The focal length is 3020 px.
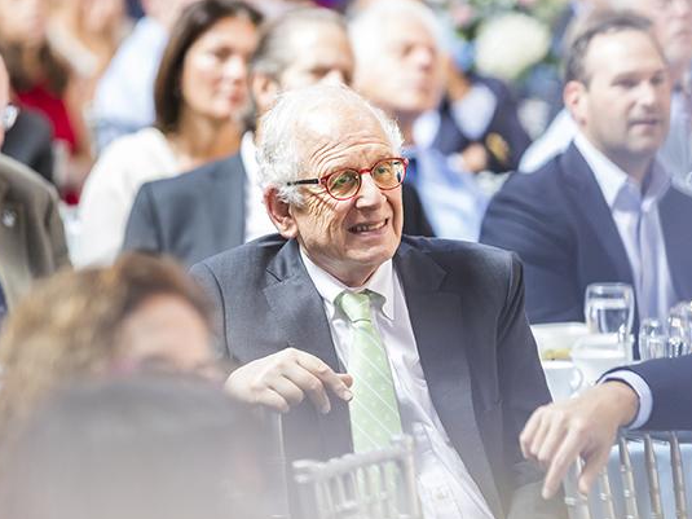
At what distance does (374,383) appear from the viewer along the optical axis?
178 inches

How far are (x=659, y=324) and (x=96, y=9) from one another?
843 centimetres

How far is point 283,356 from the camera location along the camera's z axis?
14.0ft

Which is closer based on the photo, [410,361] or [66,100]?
[410,361]

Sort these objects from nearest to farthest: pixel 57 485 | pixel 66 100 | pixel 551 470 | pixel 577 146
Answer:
pixel 57 485
pixel 551 470
pixel 577 146
pixel 66 100

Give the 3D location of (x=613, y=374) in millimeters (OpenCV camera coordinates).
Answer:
(391, 168, 4419)

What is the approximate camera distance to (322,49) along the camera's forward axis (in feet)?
29.2

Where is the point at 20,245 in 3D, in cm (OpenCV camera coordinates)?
(-81, -4, 747)

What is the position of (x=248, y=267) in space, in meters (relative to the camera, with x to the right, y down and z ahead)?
(-0.15, 0.01, 4.80)

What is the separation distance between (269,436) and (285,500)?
0.24 m

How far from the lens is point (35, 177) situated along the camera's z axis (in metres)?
7.95

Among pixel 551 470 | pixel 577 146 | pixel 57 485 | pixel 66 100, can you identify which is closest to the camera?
pixel 57 485

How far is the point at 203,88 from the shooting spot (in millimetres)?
10398

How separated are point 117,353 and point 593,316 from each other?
397cm

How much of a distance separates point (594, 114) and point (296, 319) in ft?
14.5

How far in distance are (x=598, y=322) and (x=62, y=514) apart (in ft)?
13.3

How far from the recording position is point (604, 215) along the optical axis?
8.13 metres

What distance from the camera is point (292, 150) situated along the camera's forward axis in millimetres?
4820

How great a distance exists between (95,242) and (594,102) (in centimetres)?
188

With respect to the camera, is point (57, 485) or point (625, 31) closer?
point (57, 485)

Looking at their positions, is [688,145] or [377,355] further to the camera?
[688,145]

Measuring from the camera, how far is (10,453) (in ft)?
10.9

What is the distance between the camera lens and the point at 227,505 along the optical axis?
11.0 feet
